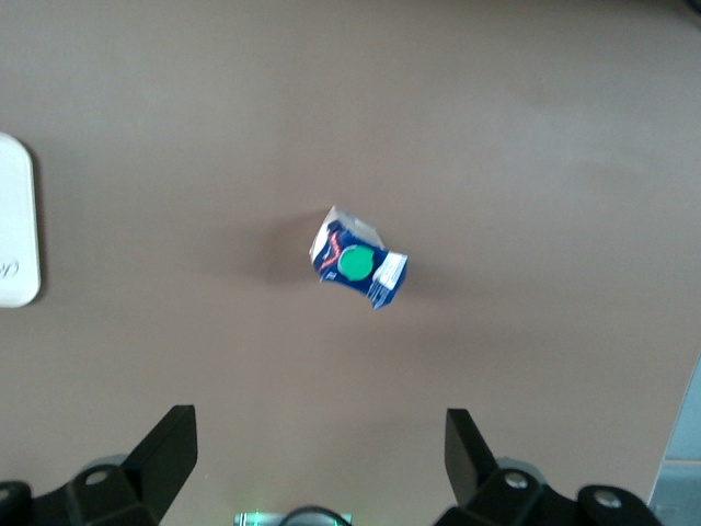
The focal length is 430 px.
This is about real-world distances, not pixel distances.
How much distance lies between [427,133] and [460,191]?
0.316 ft

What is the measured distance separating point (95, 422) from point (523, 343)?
2.179 feet

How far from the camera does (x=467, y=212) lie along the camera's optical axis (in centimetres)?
62.5

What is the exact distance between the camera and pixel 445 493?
72.7cm

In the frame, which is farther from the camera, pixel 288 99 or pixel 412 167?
pixel 412 167

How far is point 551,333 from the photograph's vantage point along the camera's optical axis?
68.8 centimetres

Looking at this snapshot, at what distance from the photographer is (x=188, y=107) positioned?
544 millimetres

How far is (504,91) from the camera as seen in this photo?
594 millimetres

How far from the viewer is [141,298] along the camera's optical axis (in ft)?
1.922

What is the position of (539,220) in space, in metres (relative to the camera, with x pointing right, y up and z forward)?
(0.284, 0.067, 0.643)

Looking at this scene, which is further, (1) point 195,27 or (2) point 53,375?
(2) point 53,375

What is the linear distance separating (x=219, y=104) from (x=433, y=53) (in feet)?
0.962

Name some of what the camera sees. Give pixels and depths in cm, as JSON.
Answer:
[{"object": "blue milk carton", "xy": [356, 264], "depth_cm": 42.4}]

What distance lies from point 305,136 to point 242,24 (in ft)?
0.511

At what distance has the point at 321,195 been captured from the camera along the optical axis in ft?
1.937

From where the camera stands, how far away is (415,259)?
62.9 centimetres

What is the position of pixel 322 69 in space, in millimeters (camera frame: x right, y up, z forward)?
(-40, 257, 556)

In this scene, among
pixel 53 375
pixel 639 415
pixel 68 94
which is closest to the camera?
pixel 68 94
